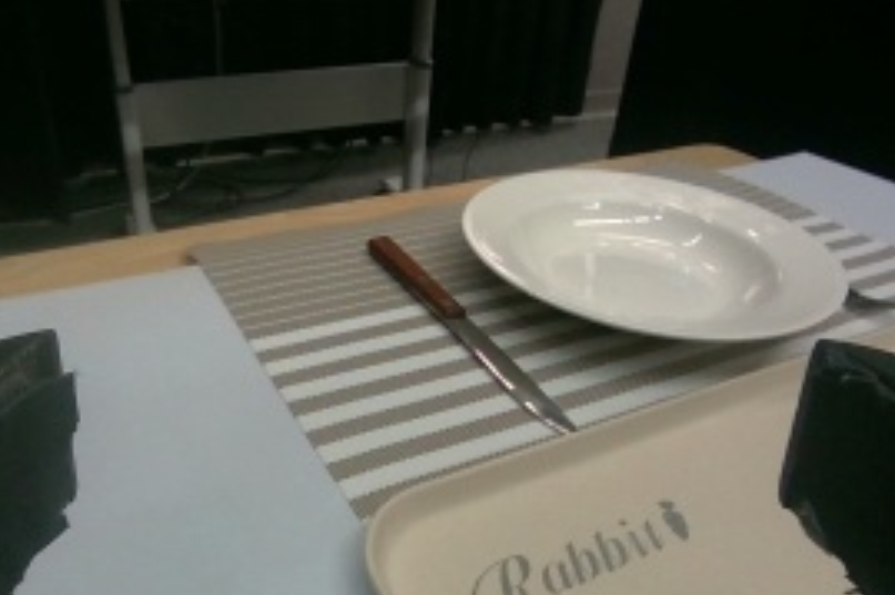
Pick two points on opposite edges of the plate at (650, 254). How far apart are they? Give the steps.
Physical size ≈ 20.5 cm
Edge pixels: (462, 218), (844, 294)
Apparent size = √((844 - 462)² + (294 - 218)²) = 389 px
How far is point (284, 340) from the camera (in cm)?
38.3
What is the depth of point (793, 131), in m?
1.20
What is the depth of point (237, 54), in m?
2.05
